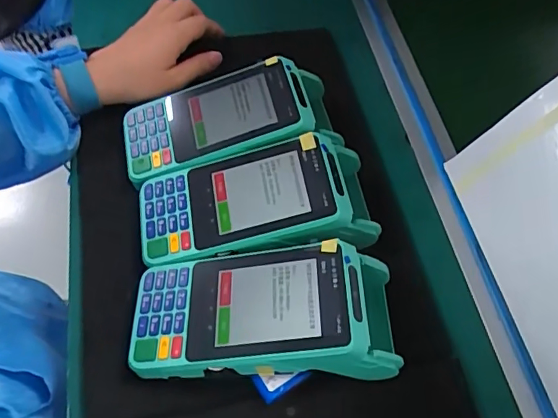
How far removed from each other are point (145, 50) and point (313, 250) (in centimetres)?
21.5

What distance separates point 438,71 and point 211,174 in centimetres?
52.2

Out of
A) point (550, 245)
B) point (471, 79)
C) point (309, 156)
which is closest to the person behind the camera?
point (309, 156)

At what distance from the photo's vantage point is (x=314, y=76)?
41.7cm

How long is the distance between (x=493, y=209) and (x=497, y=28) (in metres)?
0.367

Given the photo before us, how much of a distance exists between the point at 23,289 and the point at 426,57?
61.2cm

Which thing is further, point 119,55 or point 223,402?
point 119,55

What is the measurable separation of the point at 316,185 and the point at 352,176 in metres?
0.071

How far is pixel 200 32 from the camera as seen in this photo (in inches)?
17.00

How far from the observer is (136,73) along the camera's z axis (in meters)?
0.391

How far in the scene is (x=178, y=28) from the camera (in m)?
0.411

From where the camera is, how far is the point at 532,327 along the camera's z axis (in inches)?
17.03

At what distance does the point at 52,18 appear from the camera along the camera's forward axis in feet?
2.158

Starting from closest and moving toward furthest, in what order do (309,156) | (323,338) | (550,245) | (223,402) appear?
(323,338) → (223,402) → (309,156) → (550,245)

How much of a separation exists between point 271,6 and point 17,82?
0.456 meters

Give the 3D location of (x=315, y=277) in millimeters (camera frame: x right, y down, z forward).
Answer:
(23, 44, 313)

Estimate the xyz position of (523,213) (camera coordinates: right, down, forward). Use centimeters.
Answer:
(19.2, 0.3, 38.9)

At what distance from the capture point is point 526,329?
43.4 centimetres

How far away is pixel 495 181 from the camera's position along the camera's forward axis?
1.252ft

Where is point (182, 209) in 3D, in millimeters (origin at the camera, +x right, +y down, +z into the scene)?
(-68, 1, 352)

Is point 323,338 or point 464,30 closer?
point 323,338

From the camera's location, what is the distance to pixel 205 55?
1.422ft

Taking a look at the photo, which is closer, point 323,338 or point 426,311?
point 323,338
